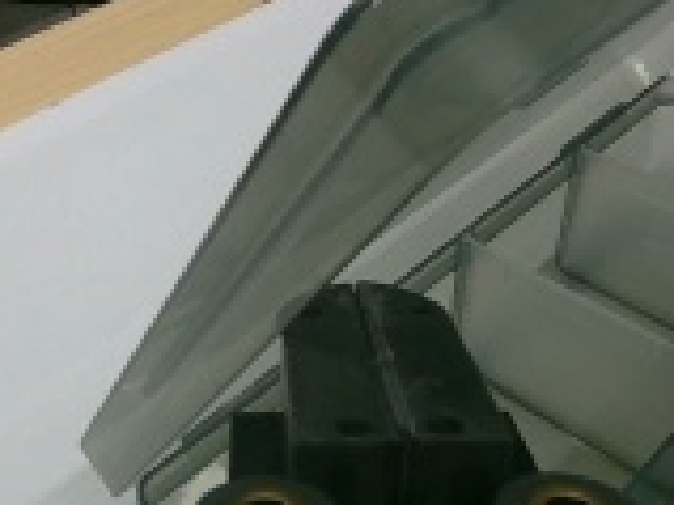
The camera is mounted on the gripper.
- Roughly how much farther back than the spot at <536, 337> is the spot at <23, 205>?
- 8.6 centimeters.
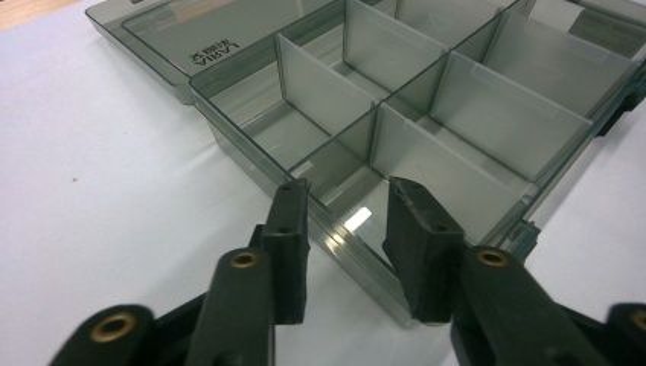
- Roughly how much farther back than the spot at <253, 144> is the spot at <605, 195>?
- 3.6 centimeters.
